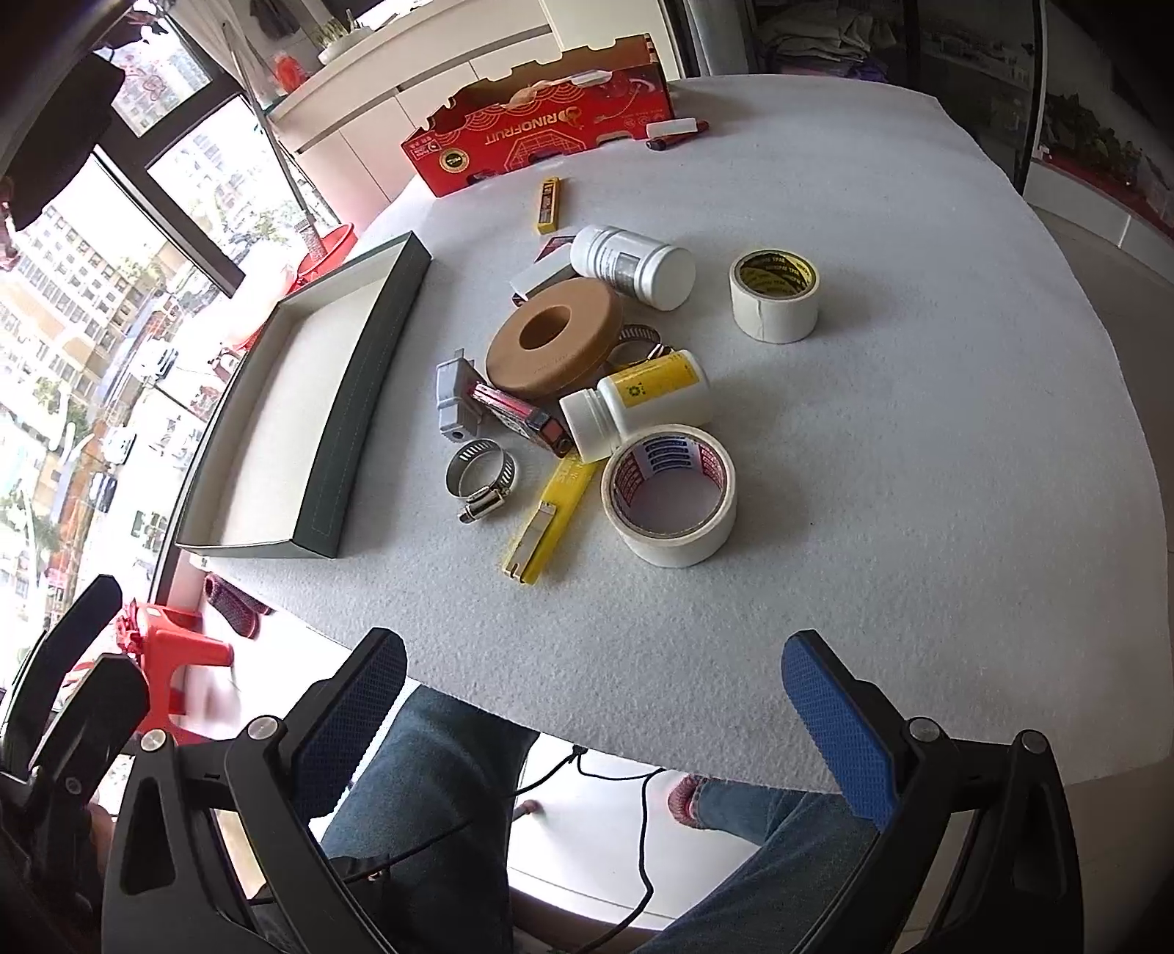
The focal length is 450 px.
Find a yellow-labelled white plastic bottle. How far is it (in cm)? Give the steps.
Location: (666, 389)
Endpoints: (570, 429), (707, 381)
Span in pixels = √((707 − 570)² + (429 − 381)²) = 145 px
Real span ≈ 6.1 cm
Depth = focal length × real span ÷ span in pixels = 450 × 6.1 ÷ 145 = 18.9 cm
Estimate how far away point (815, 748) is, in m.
0.138
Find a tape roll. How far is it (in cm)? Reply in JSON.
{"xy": [772, 286], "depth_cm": 22.2}
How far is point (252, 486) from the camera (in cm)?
30.4
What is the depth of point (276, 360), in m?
0.381
